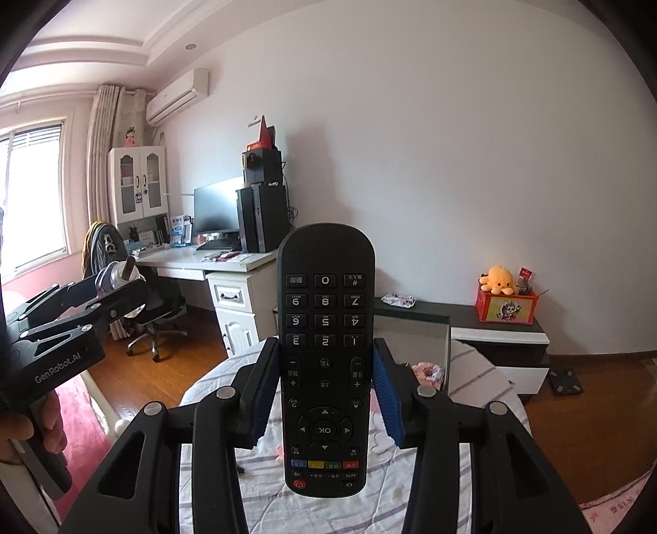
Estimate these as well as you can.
**Depth to the desk at pixel 214,267, please.**
Around 123.0 cm

**Depth to pixel 164,265, please.**
Around 142.7 cm

**Depth to the low cabinet at pixel 493,333, please.**
Around 98.8 cm

**Depth to pixel 300,460, please.**
Around 9.3 cm

**Depth to the black remote control at pixel 326,349, please.**
Around 10.6 cm

